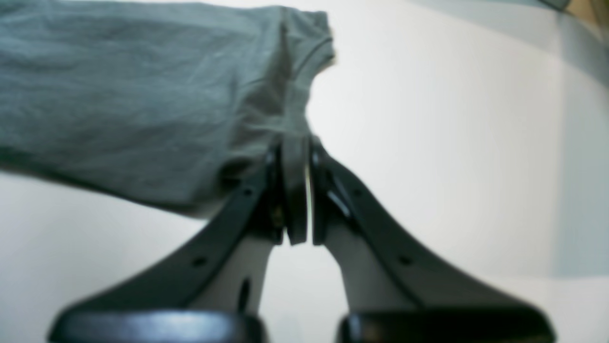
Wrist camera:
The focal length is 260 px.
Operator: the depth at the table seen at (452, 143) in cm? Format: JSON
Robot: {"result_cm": 26.2}
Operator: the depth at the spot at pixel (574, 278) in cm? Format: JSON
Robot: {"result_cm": 21.3}
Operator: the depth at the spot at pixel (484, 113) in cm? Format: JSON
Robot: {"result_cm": 28.0}
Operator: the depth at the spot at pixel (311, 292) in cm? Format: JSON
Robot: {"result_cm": 19.7}
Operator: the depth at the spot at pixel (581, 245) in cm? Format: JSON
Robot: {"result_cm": 22.5}
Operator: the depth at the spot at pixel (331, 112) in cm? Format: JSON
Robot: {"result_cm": 27.1}
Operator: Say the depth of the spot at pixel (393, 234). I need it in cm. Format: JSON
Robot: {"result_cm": 6.6}
